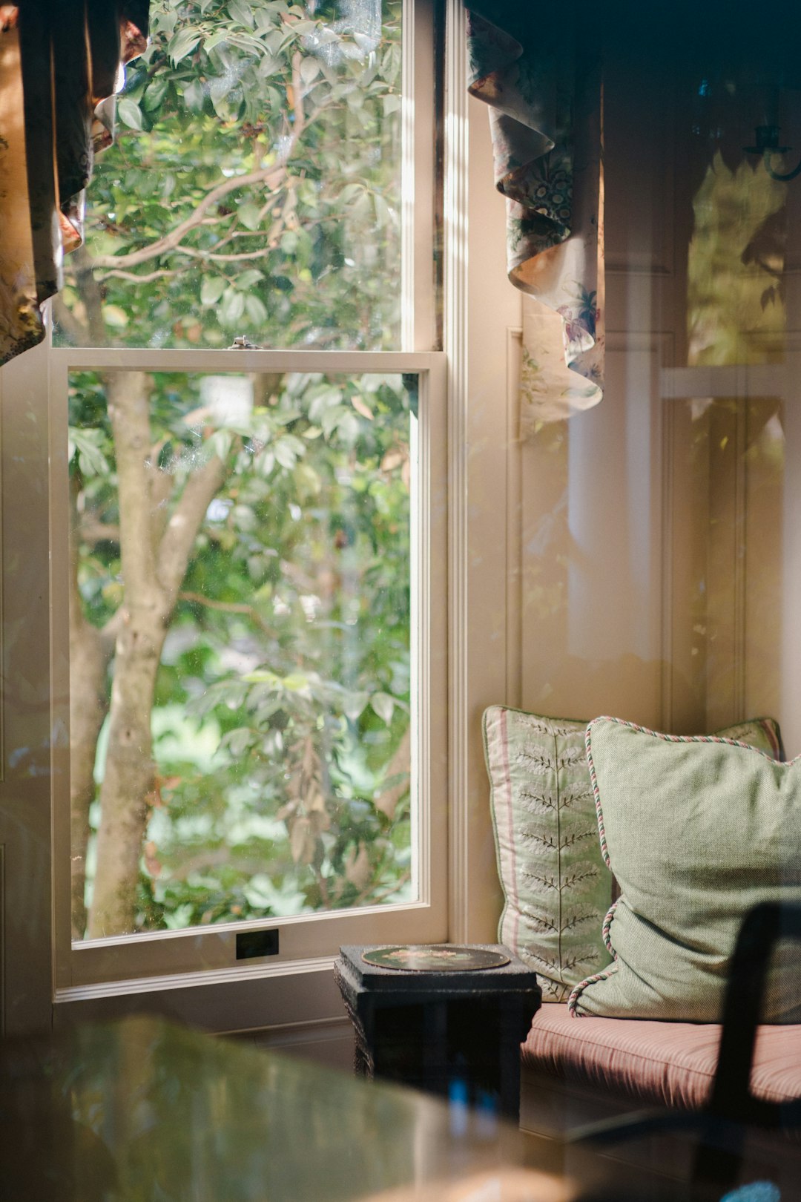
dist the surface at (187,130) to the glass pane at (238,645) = 0.8 metres
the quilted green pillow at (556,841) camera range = 1.9 metres
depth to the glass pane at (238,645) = 1.9 metres
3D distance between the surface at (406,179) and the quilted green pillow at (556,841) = 1.1 metres
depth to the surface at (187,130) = 1.8 metres
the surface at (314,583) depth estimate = 1.9 metres
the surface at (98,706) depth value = 1.9 metres
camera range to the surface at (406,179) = 1.9 metres
